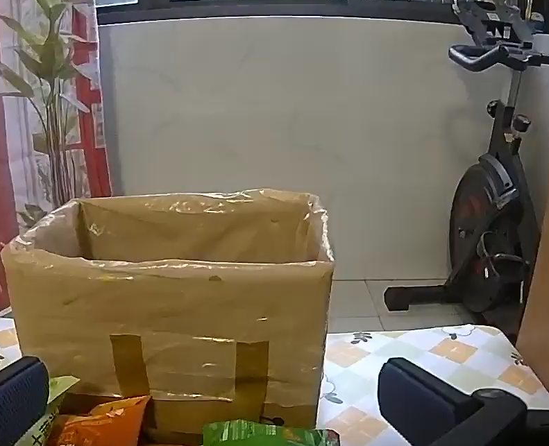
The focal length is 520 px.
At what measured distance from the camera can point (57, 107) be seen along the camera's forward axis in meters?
1.406

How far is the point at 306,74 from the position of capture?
5.685 feet

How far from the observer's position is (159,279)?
0.409 meters

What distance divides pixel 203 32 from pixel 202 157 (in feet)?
1.450

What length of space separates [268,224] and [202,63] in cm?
127.0

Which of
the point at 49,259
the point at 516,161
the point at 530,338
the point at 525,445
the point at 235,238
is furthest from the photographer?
the point at 516,161

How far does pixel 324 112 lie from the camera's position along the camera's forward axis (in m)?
1.773

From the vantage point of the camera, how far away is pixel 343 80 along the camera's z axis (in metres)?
1.735

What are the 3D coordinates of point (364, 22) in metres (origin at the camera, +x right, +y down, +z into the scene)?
(0.320, -0.686, 1.674)

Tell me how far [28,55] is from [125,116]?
529mm

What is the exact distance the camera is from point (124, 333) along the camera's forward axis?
0.431 m

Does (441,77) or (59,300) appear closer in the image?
(59,300)

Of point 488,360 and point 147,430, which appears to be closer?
point 147,430

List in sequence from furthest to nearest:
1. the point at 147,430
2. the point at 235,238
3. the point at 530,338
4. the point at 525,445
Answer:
1. the point at 530,338
2. the point at 235,238
3. the point at 147,430
4. the point at 525,445

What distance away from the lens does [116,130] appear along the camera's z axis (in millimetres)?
1787

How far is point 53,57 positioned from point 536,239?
1.441 metres

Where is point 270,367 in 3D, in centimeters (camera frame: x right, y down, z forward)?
(-0.2, 12.5, 43.7)

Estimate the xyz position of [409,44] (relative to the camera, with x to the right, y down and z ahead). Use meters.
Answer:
(0.482, -0.620, 1.690)

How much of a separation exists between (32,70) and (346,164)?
109.6 centimetres

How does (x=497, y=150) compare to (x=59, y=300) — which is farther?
(x=497, y=150)

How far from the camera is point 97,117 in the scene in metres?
1.560

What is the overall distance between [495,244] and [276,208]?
0.772 meters

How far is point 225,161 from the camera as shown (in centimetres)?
182.9
